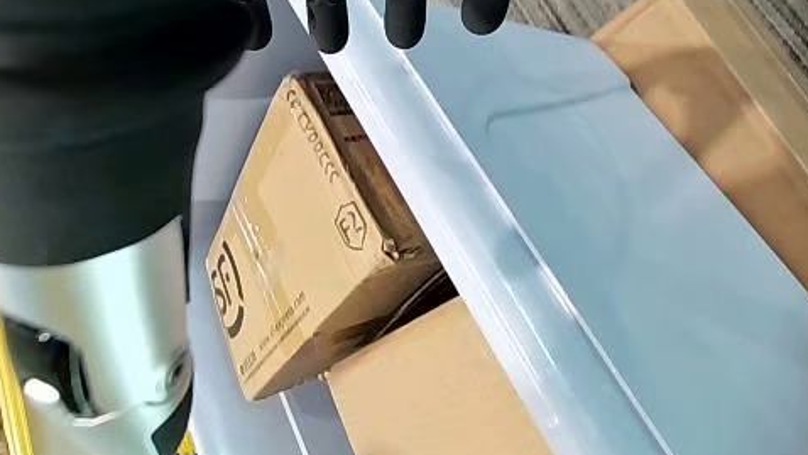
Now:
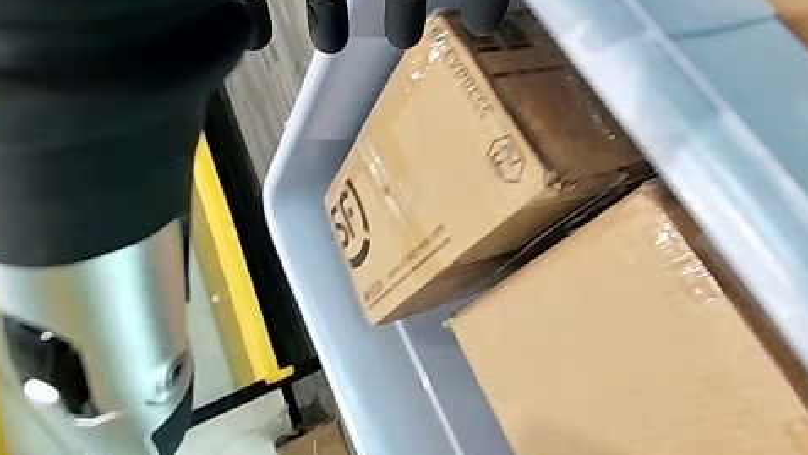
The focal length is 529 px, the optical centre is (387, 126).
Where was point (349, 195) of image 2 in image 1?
[225, 259]
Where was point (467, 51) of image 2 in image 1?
[317, 115]
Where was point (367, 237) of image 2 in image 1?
[242, 305]
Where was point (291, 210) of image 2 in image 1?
hidden
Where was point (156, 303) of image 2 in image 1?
on the gripper
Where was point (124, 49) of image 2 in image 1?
on the gripper
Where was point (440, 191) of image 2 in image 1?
[299, 258]
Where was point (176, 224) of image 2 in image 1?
on the gripper
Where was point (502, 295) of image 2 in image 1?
[370, 370]
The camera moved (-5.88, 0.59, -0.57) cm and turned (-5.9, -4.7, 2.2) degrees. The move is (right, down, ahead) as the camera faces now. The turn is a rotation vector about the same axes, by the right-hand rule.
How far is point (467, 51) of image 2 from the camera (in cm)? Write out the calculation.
In image 1: (317, 115)
Lens distortion: small
Without the rotation = (317, 115) rotated by (5.9, 4.7, -2.2) degrees = (359, 62)
Shift in x = 359 - 467 = -108 px
Pixels from centre = 359 - 387 = -28 px
Depth = (focal length * move right - pixels from centre * move ahead) / shift = (529 * (-5.88) - (-28) * (-0.57)) / (-108) = (-3110.52 - 15.96) / (-108) = -3126.48 / (-108) = 28.9 cm
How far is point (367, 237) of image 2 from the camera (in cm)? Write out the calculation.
In image 1: (242, 305)
Lens distortion: small
Without the rotation = (242, 305) rotated by (5.9, 4.7, -2.2) degrees = (297, 248)
Shift in x = 297 - 367 = -70 px
Pixels from centre = 297 - 387 = -90 px
Depth = (focal length * move right - pixels from centre * move ahead) / shift = (529 * (-5.88) - (-90) * (-0.57)) / (-70) = (-3110.52 - 51.3) / (-70) = -3161.82 / (-70) = 45.2 cm
